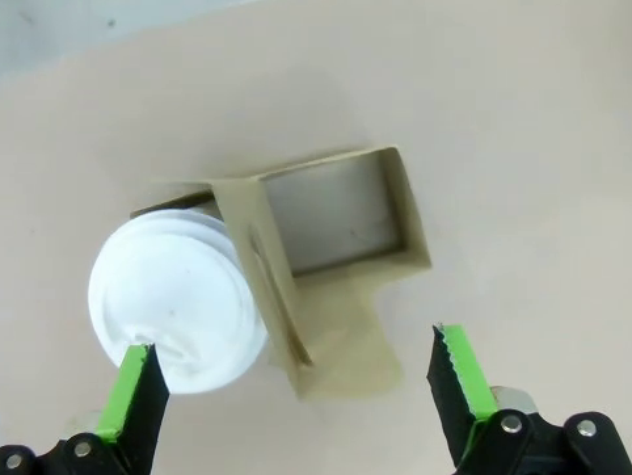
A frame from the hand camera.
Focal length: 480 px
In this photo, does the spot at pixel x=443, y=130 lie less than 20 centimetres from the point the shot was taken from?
Nope.
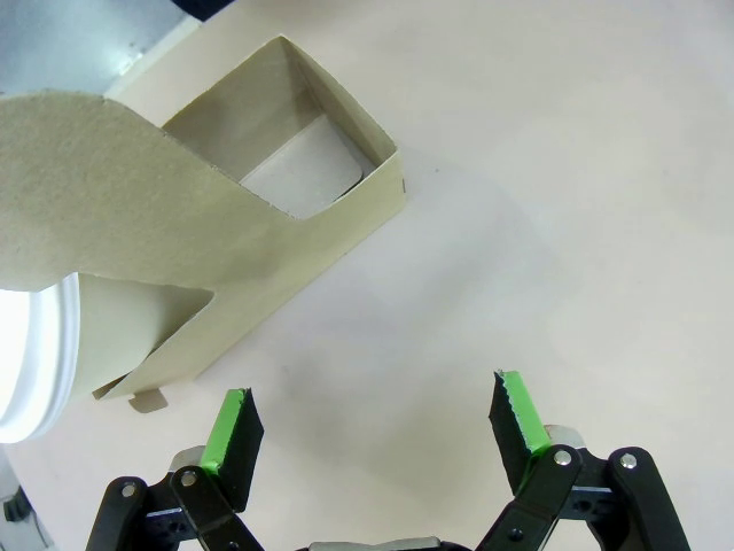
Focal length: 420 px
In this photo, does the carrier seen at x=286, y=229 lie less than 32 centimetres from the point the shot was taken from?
Yep.
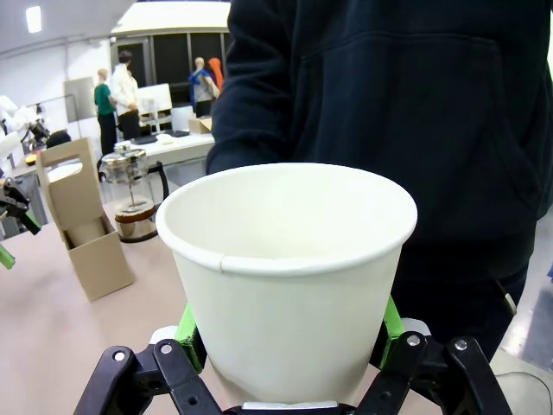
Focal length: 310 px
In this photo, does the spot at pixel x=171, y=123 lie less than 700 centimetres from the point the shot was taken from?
Yep.
